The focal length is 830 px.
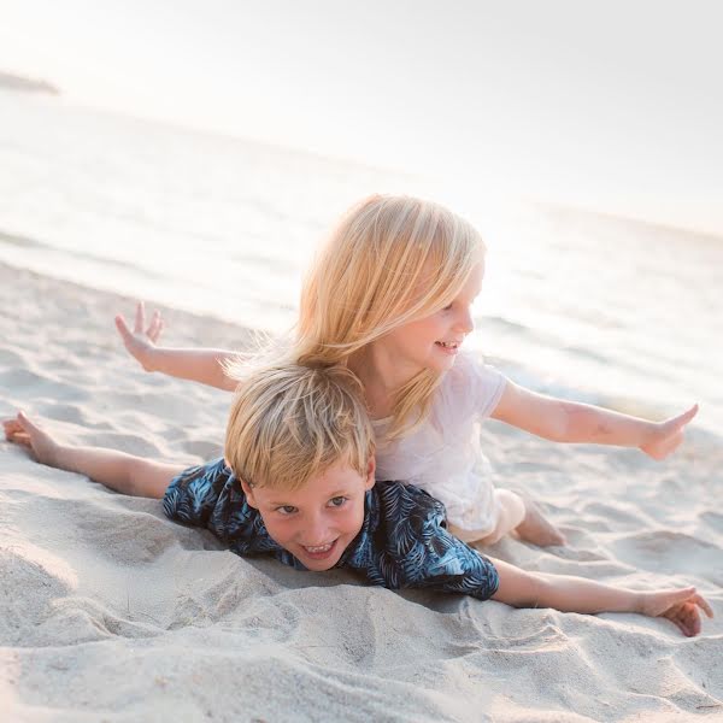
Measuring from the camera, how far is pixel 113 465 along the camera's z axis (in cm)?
292

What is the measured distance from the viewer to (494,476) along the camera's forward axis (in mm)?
4121

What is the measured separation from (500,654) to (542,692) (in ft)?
0.59

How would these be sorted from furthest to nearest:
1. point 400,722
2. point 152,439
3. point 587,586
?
1. point 152,439
2. point 587,586
3. point 400,722

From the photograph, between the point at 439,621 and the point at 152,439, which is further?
the point at 152,439

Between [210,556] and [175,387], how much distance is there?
7.13 ft

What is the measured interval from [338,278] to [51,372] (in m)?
2.29

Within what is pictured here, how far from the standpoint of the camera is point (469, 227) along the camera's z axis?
246 centimetres

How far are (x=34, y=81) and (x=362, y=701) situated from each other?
4323 cm

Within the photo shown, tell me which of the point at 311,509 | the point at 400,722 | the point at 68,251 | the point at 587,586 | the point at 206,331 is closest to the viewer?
the point at 400,722

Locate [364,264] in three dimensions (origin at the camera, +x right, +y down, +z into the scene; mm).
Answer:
(9, -285, 2445)

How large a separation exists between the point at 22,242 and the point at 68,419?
18.1ft

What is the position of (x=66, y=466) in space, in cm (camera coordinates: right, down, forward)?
(-104, 37, 294)

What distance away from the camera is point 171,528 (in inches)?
101

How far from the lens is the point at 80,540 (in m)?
2.39

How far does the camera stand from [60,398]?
153 inches

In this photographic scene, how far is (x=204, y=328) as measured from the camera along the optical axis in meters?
6.35

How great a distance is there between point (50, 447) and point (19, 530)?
75 cm

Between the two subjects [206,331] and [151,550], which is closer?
[151,550]

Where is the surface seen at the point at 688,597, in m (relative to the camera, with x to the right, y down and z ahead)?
(1.07, 0.77, 2.71)

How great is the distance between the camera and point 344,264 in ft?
8.18

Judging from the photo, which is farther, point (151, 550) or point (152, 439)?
point (152, 439)

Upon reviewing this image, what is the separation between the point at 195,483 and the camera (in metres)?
2.68
